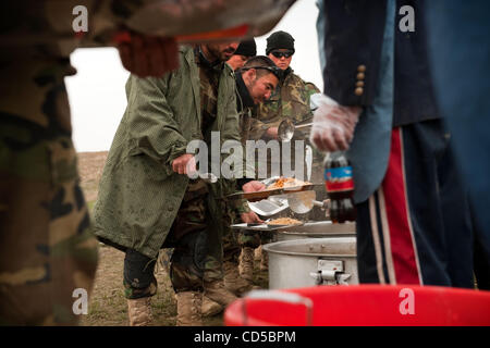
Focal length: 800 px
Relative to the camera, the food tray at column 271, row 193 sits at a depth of 4.51 metres.
